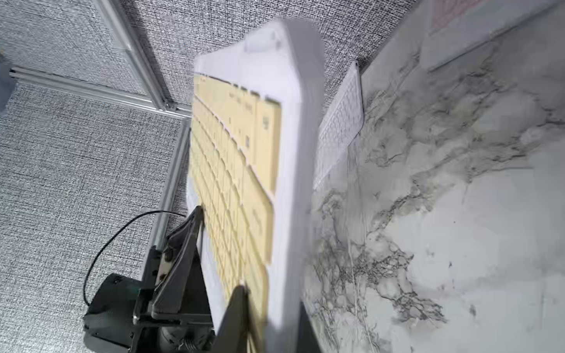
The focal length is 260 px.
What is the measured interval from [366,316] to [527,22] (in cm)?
30.5

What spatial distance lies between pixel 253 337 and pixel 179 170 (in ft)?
2.753

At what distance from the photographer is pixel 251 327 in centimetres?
8.1

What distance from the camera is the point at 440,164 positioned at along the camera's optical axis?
0.825 feet

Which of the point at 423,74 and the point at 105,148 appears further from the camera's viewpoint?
the point at 105,148

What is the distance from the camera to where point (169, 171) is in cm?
84.2

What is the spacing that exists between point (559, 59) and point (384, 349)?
272mm

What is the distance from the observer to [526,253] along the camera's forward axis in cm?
17.1

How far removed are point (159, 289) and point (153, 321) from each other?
0.076 feet

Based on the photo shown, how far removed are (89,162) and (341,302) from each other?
849mm

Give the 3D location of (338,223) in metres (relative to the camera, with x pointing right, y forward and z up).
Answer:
(0.096, 0.471, -0.075)

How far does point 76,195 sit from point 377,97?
2.934 ft

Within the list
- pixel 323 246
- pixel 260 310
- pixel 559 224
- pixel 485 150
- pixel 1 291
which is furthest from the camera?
pixel 1 291

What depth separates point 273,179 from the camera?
0.213ft

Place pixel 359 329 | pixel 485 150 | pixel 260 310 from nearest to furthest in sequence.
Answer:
pixel 260 310, pixel 485 150, pixel 359 329

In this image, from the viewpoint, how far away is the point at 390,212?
318 mm

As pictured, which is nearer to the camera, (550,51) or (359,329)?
(550,51)

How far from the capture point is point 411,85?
1.036ft

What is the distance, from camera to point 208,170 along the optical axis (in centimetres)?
17.6

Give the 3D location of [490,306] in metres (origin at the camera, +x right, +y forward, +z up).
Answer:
(0.136, 0.188, -0.079)

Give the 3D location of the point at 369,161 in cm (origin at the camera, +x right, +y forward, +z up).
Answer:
(12.6, 39.4, 2.2)

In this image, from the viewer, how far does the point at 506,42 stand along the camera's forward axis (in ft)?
0.661

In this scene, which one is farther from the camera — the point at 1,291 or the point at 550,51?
the point at 1,291
